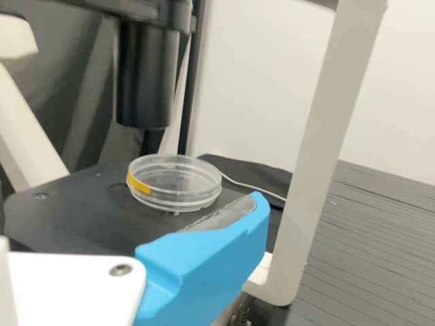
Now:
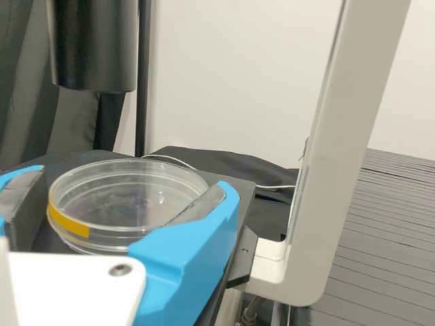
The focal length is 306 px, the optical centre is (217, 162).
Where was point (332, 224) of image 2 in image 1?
[291, 285]
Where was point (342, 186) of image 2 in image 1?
[297, 255]
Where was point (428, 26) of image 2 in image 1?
out of view
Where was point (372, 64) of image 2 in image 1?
[311, 171]
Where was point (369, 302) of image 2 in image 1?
out of view
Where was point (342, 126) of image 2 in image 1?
[295, 211]
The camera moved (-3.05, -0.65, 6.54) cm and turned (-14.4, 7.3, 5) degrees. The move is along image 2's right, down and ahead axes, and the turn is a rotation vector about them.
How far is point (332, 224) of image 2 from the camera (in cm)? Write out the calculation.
Match in image 1: (291, 285)
Lens distortion: small
With the camera's turn undone = (291, 285) rotated by (14.4, -7.3, -5) degrees = (254, 196)
Disparity in x = 254 − 332 = -78 px
Pixels from centre = 254 − 217 = 37 px
Depth = (focal length × move right − pixels from centre × move ahead) ÷ disparity = (306 × (-3.05) − 37 × 6.54) ÷ (-78) = (-933.3 − 241.98) ÷ (-78) = -1175.28 ÷ (-78) = 15.1 cm
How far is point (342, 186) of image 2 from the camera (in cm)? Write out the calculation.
Match in image 1: (297, 255)
Lens distortion: small
With the camera's turn undone = (297, 255) rotated by (14.4, -7.3, -5) degrees = (258, 169)
Disparity in x = 258 − 342 = -84 px
Pixels from centre = 258 − 217 = 41 px
Depth = (focal length × move right − pixels from centre × move ahead) ÷ disparity = (306 × (-3.05) − 41 × 6.54) ÷ (-84) = (-933.3 − 268.14) ÷ (-84) = -1201.44 ÷ (-84) = 14.3 cm
